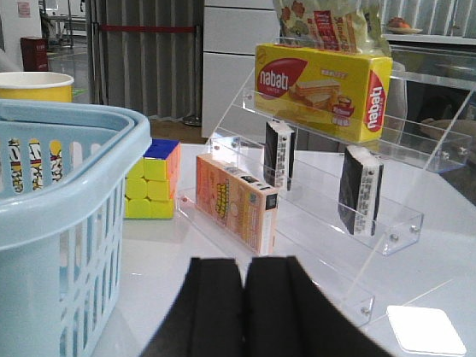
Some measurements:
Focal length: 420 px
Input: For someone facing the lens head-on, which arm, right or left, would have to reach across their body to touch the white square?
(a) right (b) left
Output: a
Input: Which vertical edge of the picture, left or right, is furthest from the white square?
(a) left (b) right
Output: a
